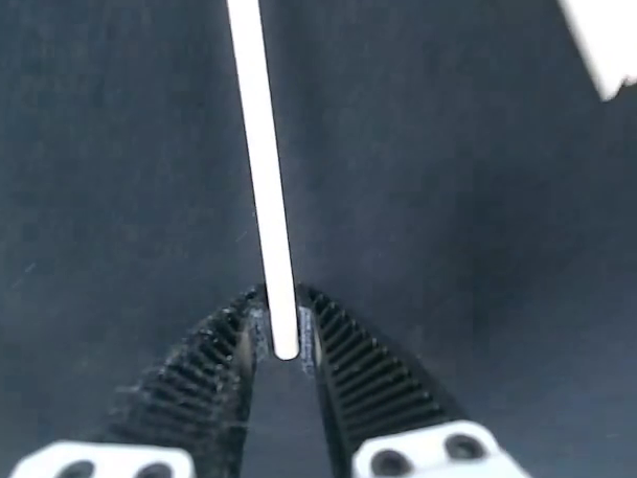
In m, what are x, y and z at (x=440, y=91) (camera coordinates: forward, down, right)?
(0.139, -0.043, 0.036)

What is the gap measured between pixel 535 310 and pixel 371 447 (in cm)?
12.7

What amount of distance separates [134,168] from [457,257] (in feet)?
0.360

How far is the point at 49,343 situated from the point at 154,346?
36mm

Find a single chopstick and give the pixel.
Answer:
[262,167]

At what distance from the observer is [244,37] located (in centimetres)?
12.5

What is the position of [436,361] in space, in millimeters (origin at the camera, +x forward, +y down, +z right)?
(189, 48, 47)

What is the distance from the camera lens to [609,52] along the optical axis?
13.5cm

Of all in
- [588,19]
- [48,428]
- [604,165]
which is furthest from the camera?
[48,428]

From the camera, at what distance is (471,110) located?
14.2cm

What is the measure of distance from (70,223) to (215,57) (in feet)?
0.227

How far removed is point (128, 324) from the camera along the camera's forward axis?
0.168 meters

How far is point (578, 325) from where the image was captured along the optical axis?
186 millimetres

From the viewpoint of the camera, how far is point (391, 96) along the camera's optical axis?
0.453 ft

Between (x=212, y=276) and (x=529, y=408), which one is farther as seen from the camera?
(x=529, y=408)

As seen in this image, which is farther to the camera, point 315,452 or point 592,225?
point 315,452

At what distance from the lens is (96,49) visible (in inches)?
4.95

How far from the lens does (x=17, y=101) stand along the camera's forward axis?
0.130m
